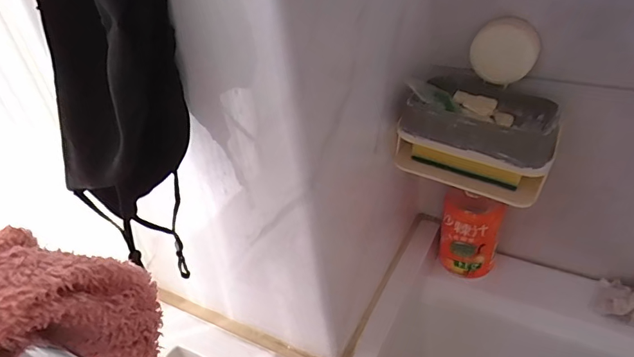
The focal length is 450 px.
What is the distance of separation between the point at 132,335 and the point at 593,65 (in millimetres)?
389

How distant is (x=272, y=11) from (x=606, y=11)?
257 millimetres

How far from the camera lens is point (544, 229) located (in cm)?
50.6

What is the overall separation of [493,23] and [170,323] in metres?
0.438

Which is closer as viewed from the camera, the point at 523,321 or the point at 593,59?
the point at 593,59

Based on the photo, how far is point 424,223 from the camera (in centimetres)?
56.7

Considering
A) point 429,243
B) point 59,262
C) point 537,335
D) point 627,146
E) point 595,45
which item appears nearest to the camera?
point 59,262

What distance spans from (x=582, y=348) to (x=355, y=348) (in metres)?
0.232

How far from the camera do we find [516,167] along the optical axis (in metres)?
0.360

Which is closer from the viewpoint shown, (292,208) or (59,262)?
(59,262)

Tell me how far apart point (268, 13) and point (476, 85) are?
0.795 feet

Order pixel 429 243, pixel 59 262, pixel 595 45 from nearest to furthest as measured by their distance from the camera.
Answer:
pixel 59 262, pixel 595 45, pixel 429 243

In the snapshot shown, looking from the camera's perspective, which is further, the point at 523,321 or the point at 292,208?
the point at 523,321

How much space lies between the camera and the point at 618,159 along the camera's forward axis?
1.390 ft

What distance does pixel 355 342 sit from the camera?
447mm

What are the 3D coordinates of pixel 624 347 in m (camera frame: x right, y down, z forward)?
(0.299, 0.165, 0.443)

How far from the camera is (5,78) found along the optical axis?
13.46 inches

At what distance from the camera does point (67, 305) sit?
186 millimetres

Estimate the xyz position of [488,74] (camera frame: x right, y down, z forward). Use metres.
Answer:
(0.153, -0.093, 0.403)

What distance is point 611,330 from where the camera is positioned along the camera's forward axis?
17.72 inches

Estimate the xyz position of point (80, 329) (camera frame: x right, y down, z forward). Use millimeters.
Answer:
(-100, 64, 193)

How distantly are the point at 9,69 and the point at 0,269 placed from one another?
232mm

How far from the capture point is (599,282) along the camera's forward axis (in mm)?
488
